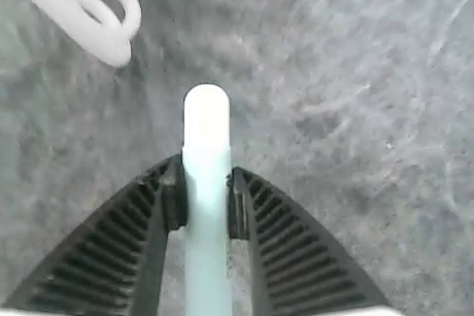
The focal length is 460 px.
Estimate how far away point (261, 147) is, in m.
0.182
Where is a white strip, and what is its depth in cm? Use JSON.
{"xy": [205, 121], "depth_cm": 13.3}
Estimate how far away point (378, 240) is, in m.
0.178
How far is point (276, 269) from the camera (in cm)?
9.4
